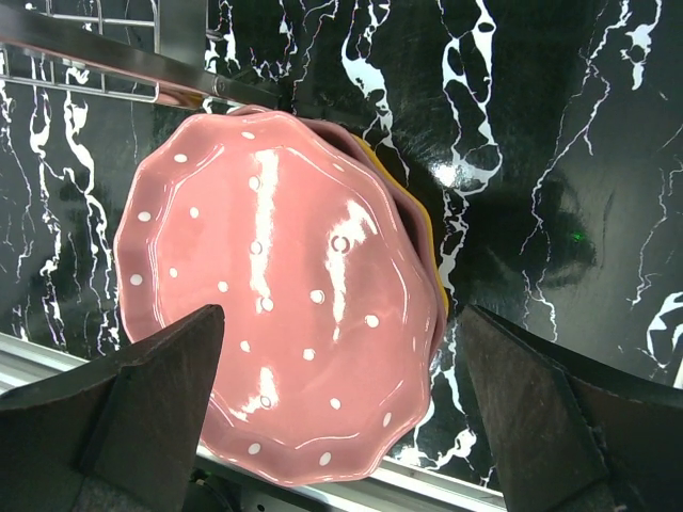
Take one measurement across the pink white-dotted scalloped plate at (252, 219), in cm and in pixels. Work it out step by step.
Actual size ≈ 18.6 cm
Edge pixels: (171, 139), (388, 447)
Size in pixels = √((388 - 171)² + (447 - 139)²) = 377 px
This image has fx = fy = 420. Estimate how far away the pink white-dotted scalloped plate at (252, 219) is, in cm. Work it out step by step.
Distance = focal length · actual size / size in pixels = 420 · 18.6 / 377 = 20.7 cm
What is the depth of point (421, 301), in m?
0.173
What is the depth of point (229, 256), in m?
0.230
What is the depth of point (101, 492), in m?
0.076
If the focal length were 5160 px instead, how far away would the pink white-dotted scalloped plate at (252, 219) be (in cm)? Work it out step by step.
Distance = focal length · actual size / size in pixels = 5160 · 18.6 / 377 = 254.6 cm
